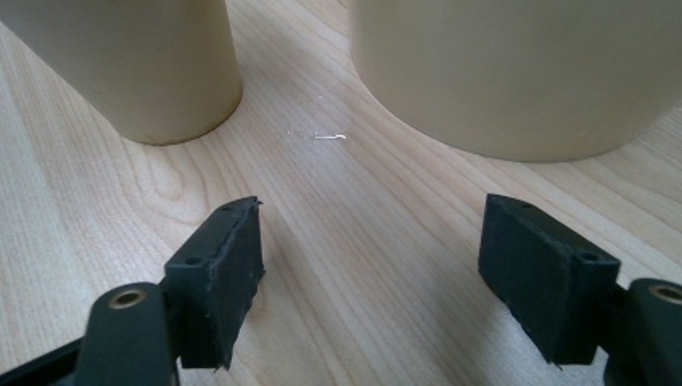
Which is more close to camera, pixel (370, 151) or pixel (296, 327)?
Pixel (296, 327).
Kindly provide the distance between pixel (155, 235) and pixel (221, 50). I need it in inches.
Approximately 2.6 inches.
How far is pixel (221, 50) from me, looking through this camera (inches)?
Approximately 4.7 inches.
